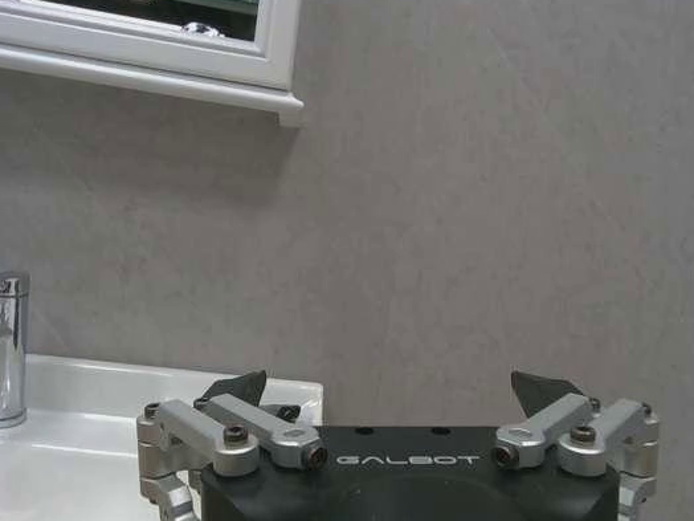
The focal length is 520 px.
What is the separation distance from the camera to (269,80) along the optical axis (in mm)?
600

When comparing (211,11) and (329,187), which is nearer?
(211,11)

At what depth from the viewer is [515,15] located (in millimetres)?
713

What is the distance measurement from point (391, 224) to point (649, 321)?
42.5cm

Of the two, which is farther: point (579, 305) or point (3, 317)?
point (579, 305)

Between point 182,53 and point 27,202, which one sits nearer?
point 182,53

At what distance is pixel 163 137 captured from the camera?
695mm

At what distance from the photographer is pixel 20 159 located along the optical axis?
26.69 inches

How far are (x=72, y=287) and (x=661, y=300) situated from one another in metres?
0.854

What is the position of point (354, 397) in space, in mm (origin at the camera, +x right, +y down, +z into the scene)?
(11, 202, 758)

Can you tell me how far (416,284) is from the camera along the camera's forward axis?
74.7 centimetres

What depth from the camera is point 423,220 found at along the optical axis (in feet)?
2.419

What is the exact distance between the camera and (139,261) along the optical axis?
0.709m

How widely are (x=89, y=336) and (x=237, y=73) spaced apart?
410 mm

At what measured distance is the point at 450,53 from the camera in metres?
0.715

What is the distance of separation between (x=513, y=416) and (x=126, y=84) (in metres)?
0.692

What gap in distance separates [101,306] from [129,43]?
0.347m

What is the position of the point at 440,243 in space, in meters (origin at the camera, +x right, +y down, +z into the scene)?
(0.135, -0.025, 0.742)

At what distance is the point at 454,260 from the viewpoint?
745 mm

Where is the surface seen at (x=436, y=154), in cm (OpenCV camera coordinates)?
(12.7, -15.1, 72.8)

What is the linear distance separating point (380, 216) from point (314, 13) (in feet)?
0.956
